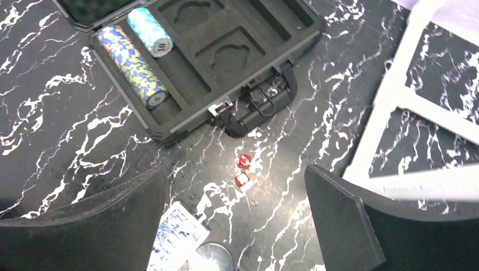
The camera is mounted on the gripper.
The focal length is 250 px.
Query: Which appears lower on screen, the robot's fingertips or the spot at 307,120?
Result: the robot's fingertips
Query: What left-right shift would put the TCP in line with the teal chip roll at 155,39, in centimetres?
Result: left 11.8 cm
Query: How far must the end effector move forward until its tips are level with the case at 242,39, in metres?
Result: 0.293 m
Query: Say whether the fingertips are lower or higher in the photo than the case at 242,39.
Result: lower
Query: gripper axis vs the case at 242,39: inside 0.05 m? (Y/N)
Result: N
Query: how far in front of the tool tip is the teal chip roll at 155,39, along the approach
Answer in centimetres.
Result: 26.1 cm
